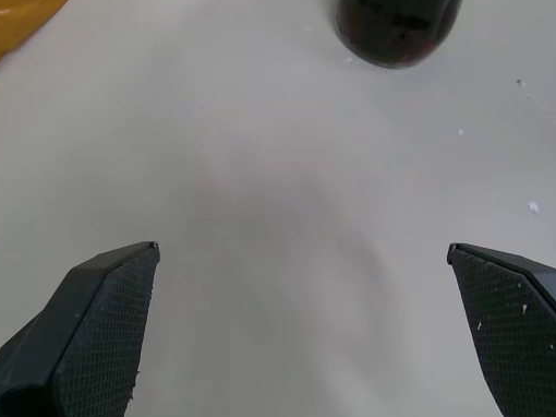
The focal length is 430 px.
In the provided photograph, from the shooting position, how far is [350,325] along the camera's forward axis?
0.508ft

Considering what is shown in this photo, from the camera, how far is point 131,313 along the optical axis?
0.08 metres

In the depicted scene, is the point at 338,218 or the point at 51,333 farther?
the point at 338,218

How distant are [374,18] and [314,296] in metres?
0.12

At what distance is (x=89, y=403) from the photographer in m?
0.06

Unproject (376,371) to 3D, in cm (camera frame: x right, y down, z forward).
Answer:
(3.4, 5.7, 14.9)

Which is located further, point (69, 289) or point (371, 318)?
point (371, 318)

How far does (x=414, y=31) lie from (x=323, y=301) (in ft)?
0.41

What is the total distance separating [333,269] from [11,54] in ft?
0.56

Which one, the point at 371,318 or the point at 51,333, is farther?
the point at 371,318

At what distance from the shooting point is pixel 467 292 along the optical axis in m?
0.10

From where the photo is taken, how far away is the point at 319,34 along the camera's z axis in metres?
0.21

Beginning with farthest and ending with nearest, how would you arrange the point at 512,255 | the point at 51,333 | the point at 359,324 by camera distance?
the point at 359,324 → the point at 512,255 → the point at 51,333

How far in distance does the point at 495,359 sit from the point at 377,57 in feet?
0.51

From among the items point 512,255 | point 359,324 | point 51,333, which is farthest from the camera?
point 359,324

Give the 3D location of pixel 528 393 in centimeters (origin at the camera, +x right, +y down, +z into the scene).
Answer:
(4.2, 3.1, 7.2)

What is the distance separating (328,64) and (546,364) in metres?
0.16

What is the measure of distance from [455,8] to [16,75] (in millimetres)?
194

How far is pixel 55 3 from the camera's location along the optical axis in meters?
0.20

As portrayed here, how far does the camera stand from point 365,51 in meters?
0.20

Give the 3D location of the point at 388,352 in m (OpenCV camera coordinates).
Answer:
(0.039, 0.051, 0.152)

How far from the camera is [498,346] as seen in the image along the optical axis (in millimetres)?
82

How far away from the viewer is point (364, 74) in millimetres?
202
